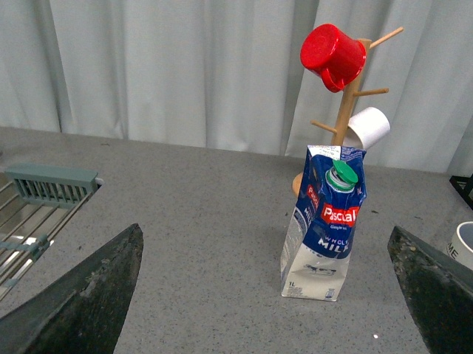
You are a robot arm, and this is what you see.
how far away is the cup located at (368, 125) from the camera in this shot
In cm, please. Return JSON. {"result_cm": 51.6}
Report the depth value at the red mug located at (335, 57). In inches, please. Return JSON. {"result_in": 15.8}
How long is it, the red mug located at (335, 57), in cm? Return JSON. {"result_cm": 9.1}
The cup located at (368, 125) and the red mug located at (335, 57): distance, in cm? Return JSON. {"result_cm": 16.5}
